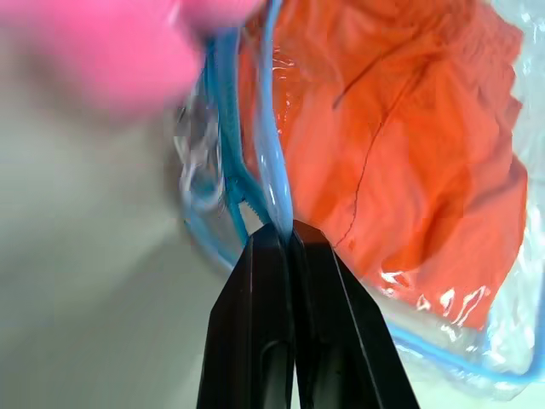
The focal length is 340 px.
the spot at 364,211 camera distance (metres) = 0.130
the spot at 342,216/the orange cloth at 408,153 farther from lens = orange cloth at 408,153
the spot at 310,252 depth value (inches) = 2.8
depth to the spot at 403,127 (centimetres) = 15.2
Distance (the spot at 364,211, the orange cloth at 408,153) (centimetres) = 4.1
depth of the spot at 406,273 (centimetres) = 13.6
